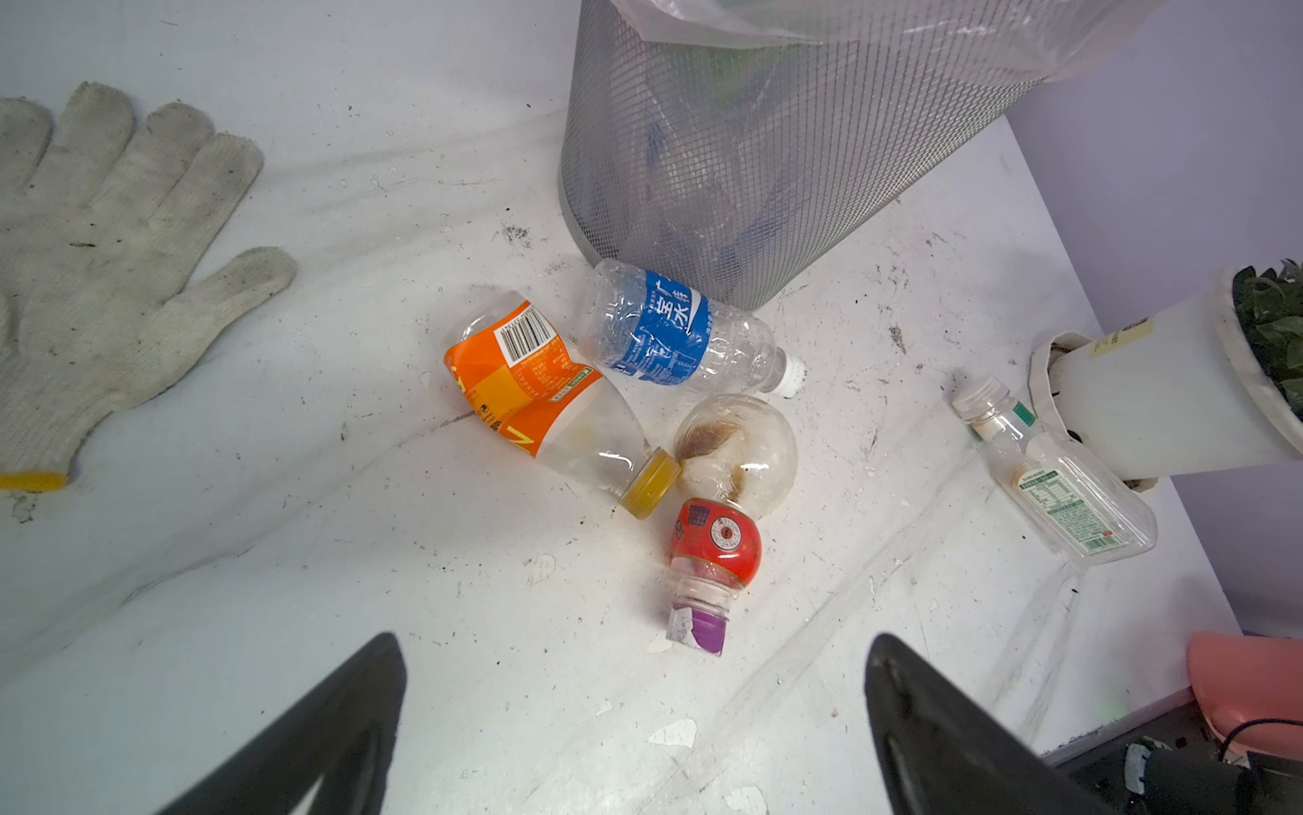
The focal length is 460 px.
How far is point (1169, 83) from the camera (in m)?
0.55
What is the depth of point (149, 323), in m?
0.24
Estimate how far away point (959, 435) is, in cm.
42.1
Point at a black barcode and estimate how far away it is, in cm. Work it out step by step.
Location: (526, 332)
Opposite edges: (502, 350), (545, 319)
Apparent size = sqrt((545 - 502)**2 + (350 - 319)**2) = 53 px
Physical size ~ 3.2 cm
Distance = focal length * physical size / apparent size = 460 * 3.2 / 53 = 27.8 cm
